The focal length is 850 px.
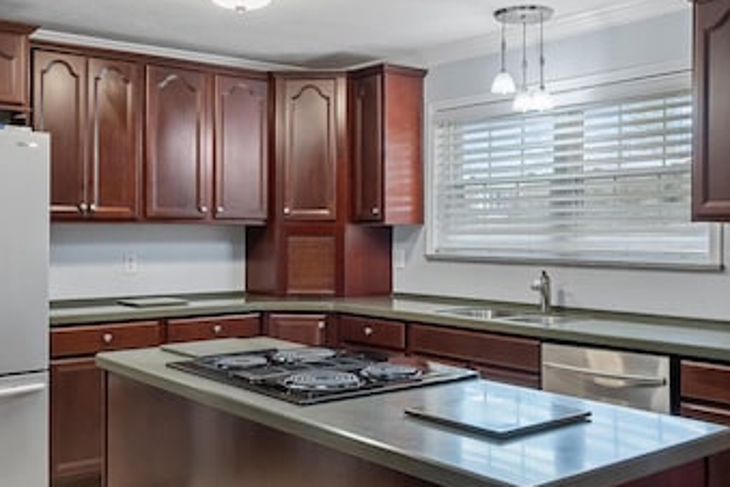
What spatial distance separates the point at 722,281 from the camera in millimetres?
3523

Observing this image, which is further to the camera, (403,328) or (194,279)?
(194,279)

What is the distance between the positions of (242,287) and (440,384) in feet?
10.7

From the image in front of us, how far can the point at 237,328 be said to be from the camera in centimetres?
458

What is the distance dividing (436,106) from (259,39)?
107cm

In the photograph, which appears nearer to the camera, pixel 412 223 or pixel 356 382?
pixel 356 382

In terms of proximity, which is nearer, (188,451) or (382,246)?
(188,451)

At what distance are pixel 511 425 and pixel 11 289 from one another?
2.58 meters

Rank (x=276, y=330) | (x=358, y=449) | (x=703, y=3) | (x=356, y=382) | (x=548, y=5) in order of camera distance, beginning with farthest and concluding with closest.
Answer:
(x=276, y=330), (x=548, y=5), (x=703, y=3), (x=356, y=382), (x=358, y=449)

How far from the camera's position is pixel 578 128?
164 inches

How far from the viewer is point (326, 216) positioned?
16.3ft

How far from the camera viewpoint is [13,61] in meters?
3.88

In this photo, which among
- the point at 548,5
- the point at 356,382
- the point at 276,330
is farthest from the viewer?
the point at 276,330

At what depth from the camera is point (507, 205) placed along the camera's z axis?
4.55m

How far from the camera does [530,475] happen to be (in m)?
1.43

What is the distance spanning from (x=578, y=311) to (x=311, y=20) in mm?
1951

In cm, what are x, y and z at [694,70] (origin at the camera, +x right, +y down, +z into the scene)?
(127, -67, 320)

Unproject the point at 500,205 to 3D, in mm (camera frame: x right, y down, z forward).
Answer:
(742, -205, 4587)

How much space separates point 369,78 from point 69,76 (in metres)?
1.61

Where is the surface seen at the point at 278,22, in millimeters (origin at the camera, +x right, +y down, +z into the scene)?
(-428, -1106, 4277)

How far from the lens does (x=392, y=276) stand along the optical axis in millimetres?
5255

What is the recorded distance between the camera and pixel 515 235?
4.51m

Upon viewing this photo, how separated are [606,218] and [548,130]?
1.92 feet
